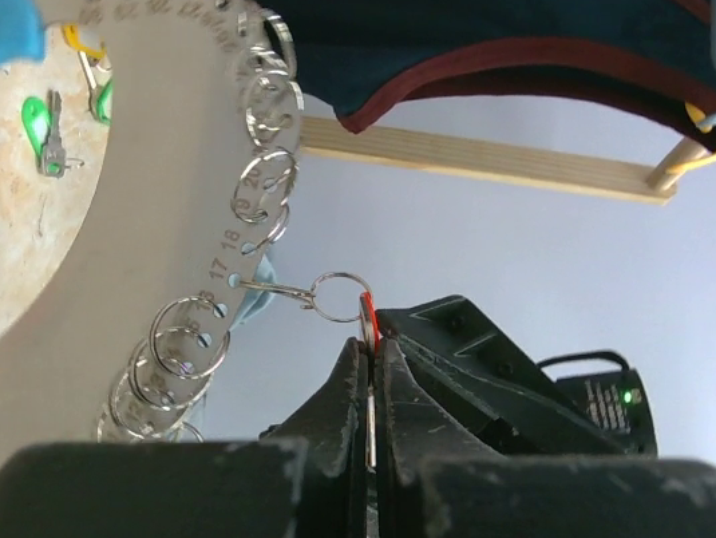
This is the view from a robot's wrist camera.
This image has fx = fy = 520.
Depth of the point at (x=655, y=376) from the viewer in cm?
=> 78.8 centimeters
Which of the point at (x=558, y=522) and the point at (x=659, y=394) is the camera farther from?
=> The point at (x=659, y=394)
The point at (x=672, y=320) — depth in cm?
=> 77.7 centimeters
